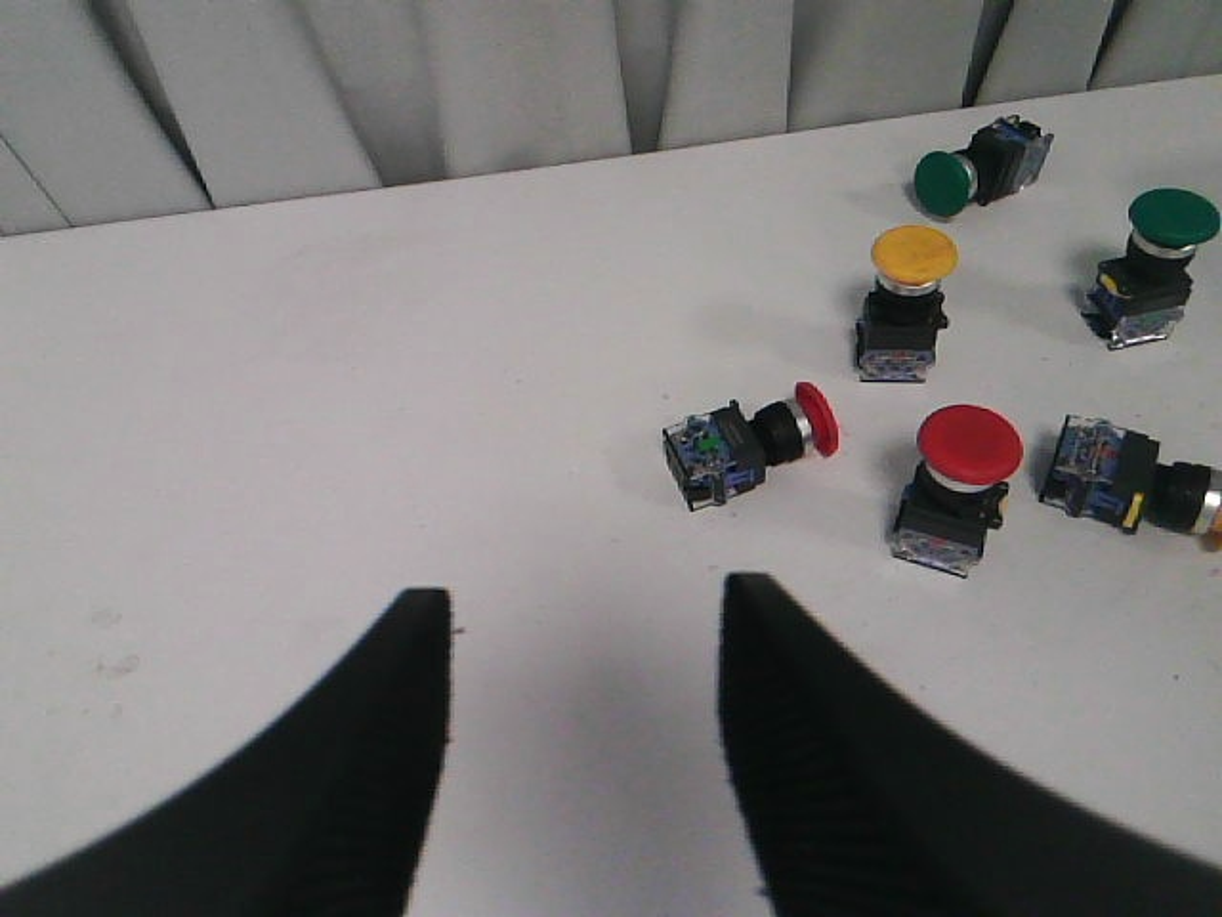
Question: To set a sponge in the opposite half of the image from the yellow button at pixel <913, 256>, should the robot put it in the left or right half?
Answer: Left.

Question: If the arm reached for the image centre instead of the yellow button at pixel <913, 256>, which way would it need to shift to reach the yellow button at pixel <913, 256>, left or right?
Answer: Right.

